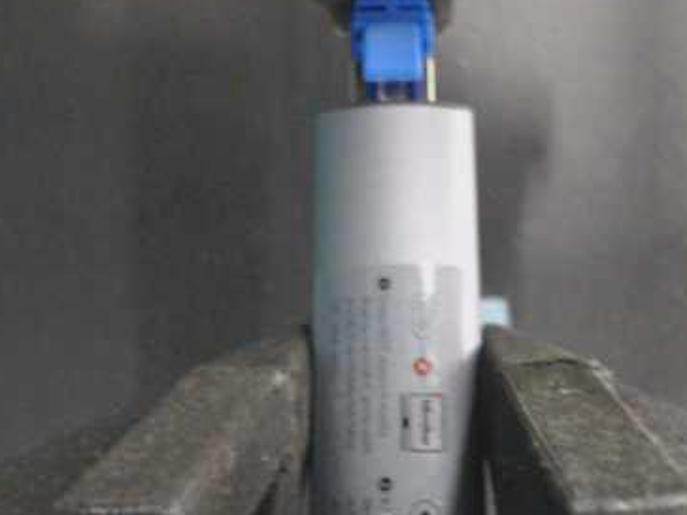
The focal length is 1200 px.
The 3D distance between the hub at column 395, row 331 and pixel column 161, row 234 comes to 7 centimeters.
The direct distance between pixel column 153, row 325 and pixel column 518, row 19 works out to 8 centimeters.
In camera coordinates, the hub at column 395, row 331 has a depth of 14 centimeters.
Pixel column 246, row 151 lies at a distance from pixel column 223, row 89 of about 1 centimeter.
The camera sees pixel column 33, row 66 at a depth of 20 centimeters.
